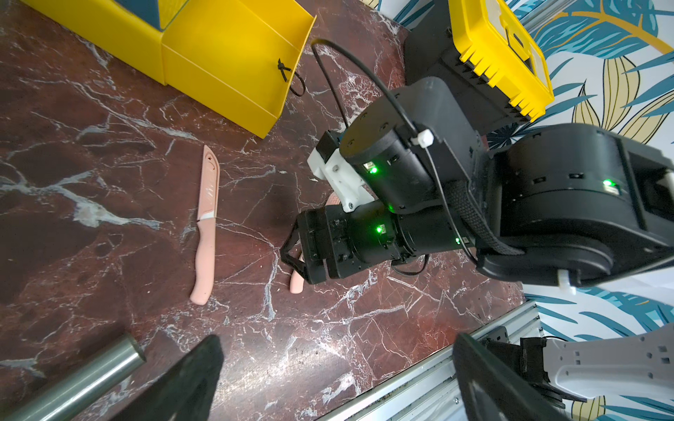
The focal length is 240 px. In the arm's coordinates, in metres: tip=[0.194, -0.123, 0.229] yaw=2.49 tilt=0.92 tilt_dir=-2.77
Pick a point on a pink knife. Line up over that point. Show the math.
Pink knife: pixel (204, 264)
Going straight down, the gripper lands at: (227, 303)
Gap right in the image ≈ -0.029 m
Gap up in the image ≈ 0.040 m
Image right, in the arm's axes = (cos(yaw), sin(yaw)) = (cos(2.49), sin(2.49)) = (-0.795, 0.606)
Image up, in the arm's axes = (-sin(yaw), cos(yaw)) = (-0.606, -0.795)
Move = gap right × image right + gap up × image up = -0.029 × (-0.795, 0.606) + 0.040 × (-0.606, -0.795) = (-0.001, -0.049) m
New position = tip + move = (0.194, -0.123) + (-0.001, -0.049) = (0.193, -0.172) m
Distance to move = √((-0.001)² + (-0.049)²) = 0.049 m
Lined up before the move (within 0.02 m)? 0.049 ≥ 0.02, so no
